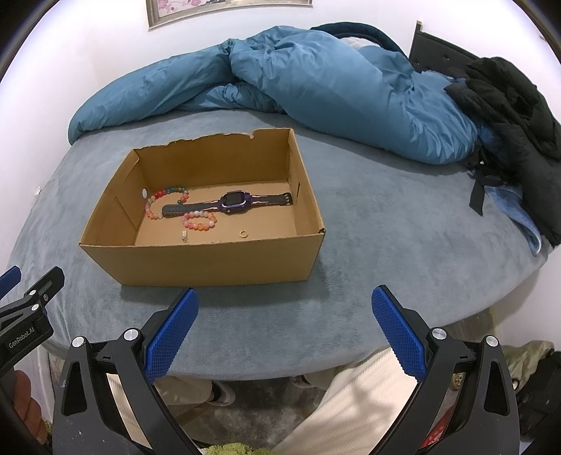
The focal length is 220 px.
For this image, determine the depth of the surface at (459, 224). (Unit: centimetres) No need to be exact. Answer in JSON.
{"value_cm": 37}
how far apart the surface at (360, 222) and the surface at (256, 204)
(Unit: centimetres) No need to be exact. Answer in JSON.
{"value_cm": 18}
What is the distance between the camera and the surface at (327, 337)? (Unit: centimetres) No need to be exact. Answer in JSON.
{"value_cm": 25}
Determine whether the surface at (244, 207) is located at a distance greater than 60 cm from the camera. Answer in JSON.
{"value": false}
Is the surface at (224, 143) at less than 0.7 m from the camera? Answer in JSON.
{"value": true}
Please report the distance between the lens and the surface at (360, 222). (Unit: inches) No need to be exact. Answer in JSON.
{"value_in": 14}
